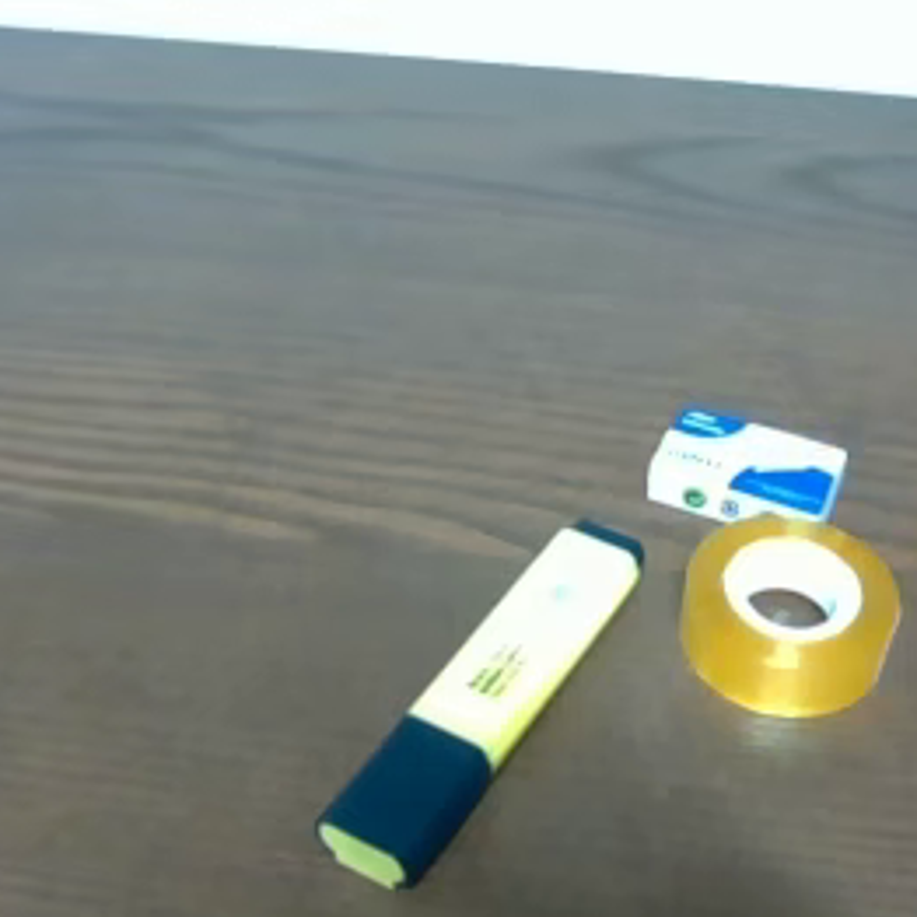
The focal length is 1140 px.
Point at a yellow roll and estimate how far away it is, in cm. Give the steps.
Position in the image: (796, 670)
Edges: (685, 601), (889, 635)
Apparent size = sqrt((889 - 685)^2 + (635 - 601)^2) = 207 px
Actual size ≈ 5.2 cm
Depth = focal length * actual size / apparent size = 1140 * 5.2 / 207 = 28.6 cm
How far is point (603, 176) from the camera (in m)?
0.49
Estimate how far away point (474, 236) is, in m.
0.44
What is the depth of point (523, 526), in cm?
33.0
